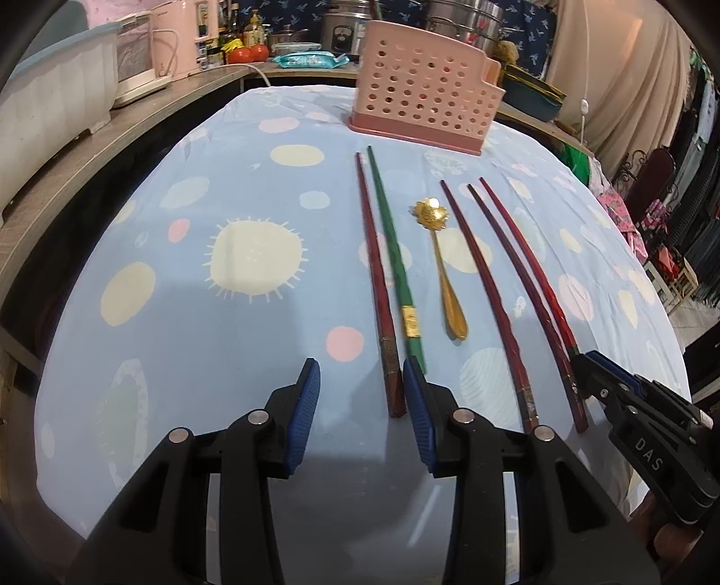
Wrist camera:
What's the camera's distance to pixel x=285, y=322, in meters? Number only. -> 0.140
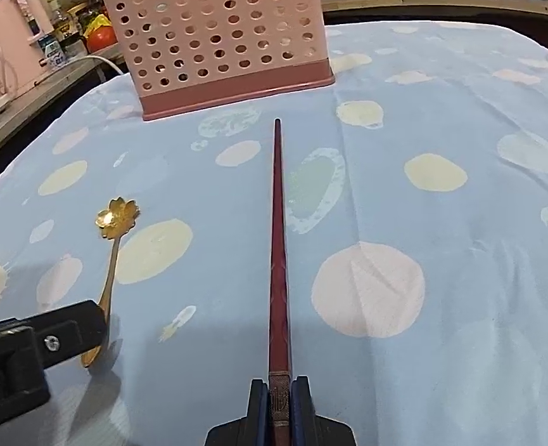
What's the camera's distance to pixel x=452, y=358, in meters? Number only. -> 0.120
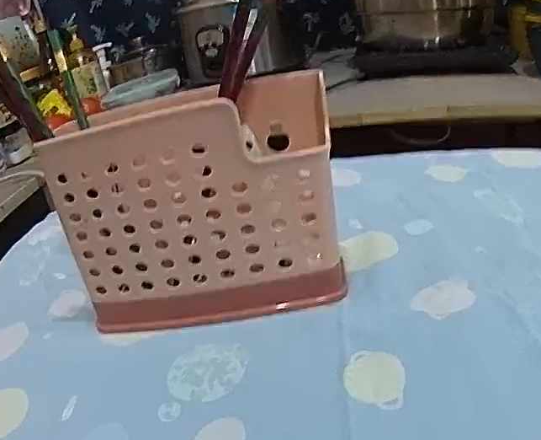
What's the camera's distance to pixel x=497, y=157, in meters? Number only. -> 0.539
